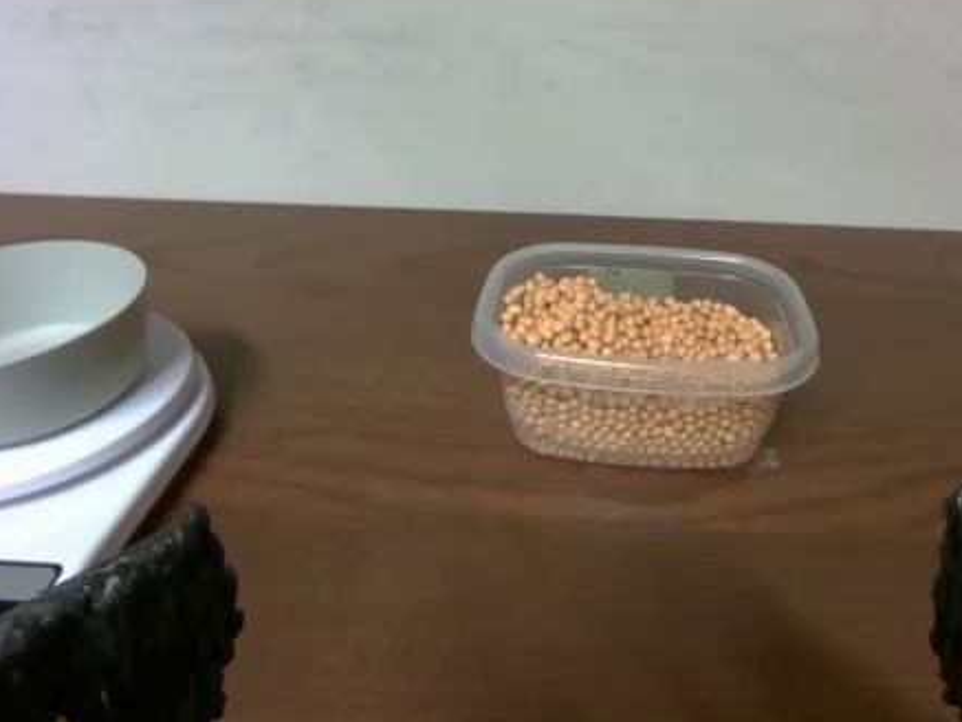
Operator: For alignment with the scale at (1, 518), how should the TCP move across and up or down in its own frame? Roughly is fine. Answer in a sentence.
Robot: To center the scale at (1, 518) on the tool axis, the gripper moves 23 cm to the left and 12 cm down.
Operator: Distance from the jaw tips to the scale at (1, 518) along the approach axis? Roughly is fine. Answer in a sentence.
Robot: In the pointing direction, the distance still to close between the jaws and the scale is 16 cm.
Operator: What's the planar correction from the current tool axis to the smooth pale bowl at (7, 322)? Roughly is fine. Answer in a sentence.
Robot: The in-plane displacement from the gripper axis to the smooth pale bowl at (7, 322) amounts to 28 cm to the left and 7 cm down.
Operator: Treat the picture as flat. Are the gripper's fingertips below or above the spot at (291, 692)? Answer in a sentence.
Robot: In the picture, the gripper's fingertips are above the spot at (291, 692).
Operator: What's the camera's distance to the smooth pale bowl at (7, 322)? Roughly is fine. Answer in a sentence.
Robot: The smooth pale bowl has a depth from the camera of 35 cm.
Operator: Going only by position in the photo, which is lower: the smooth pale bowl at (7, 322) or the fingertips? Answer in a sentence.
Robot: In the photo, the fingertips appear lower than the smooth pale bowl at (7, 322).
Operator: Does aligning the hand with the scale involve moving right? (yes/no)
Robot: No
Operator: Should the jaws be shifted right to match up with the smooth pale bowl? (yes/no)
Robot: No
